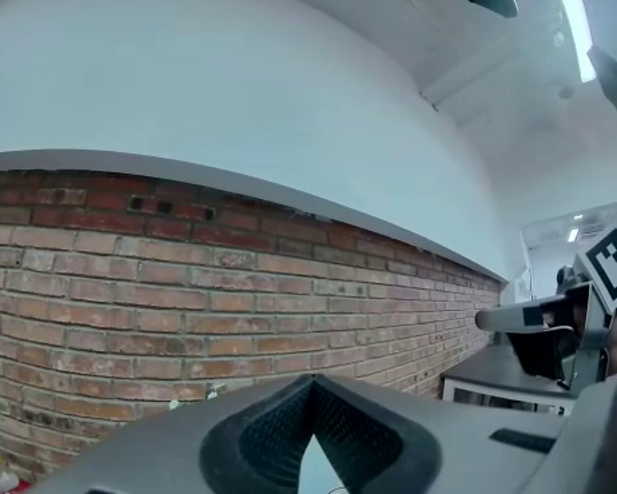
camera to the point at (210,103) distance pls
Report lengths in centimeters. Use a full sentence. The camera sees the point at (210,103) at a depth of 44.0 centimeters.
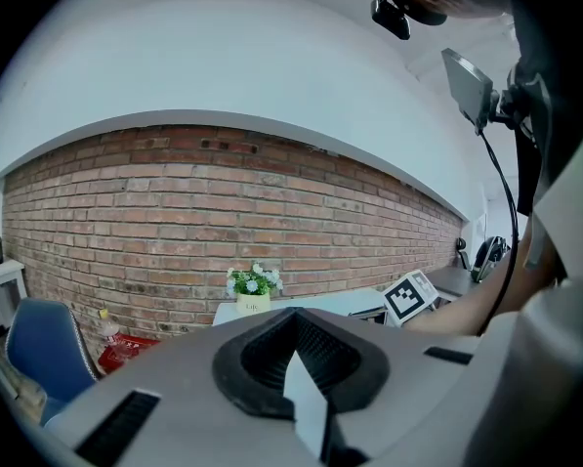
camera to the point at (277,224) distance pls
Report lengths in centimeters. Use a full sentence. The camera sees the point at (277,224) at a depth of 58.6 centimeters.
